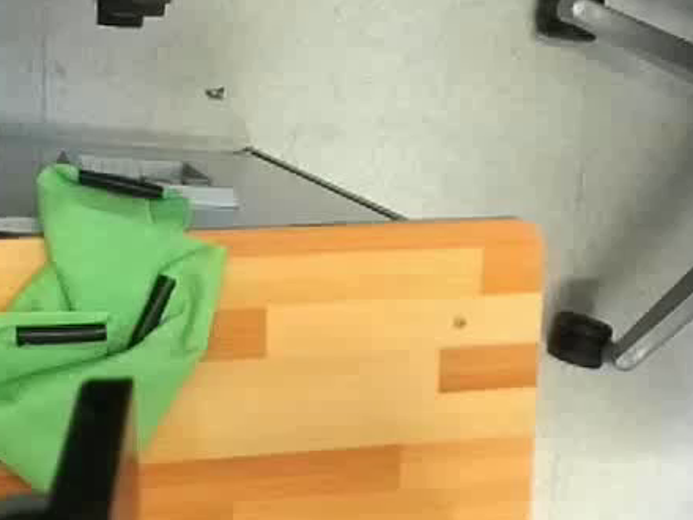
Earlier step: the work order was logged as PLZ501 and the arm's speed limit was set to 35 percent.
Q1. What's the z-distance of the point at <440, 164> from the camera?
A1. Looks like 49.7 inches.

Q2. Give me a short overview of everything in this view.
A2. A wooden tabletop made of lighter and darker strips fills much of the lower part of the view, with crumpled green fabric carrying black strips on its left side. Beyond the table is a pale floor, with metal legs on black wheels at the right. A dark gripper part shows at the lower left.

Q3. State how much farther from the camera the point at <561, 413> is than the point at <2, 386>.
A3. Close to 30.8 inches.

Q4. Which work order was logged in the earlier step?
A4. The work order logged was PLZ501.

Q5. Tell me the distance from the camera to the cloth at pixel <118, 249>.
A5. The camera is 24.1 inches from the cloth at pixel <118, 249>.

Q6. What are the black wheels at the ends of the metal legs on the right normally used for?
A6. They let the furniture they are attached to roll across the floor.

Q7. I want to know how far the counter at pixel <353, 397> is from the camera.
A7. About 26.5 inches from the camera.

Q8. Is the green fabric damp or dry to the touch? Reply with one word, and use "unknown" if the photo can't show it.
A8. Unknown

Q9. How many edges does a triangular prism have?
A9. A triangular prism has nine edges.

